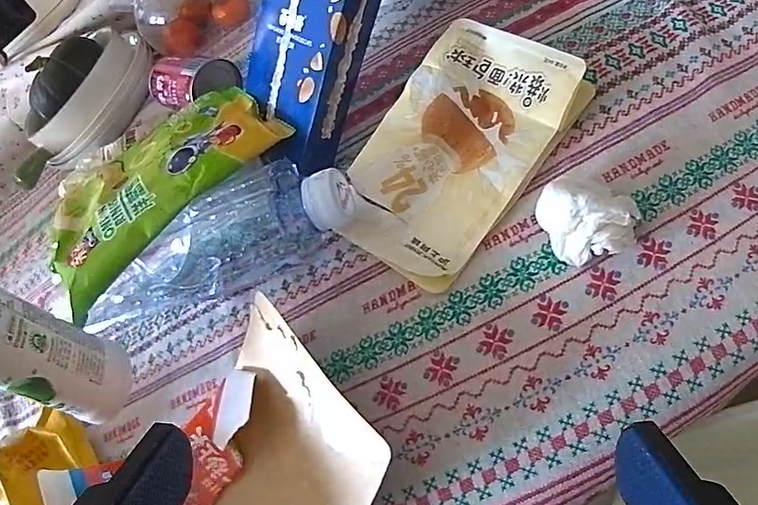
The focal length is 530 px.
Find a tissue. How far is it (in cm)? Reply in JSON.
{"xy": [586, 219], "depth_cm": 22.0}
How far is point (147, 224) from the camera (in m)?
0.280
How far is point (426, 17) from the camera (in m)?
0.359
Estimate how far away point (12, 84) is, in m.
0.535
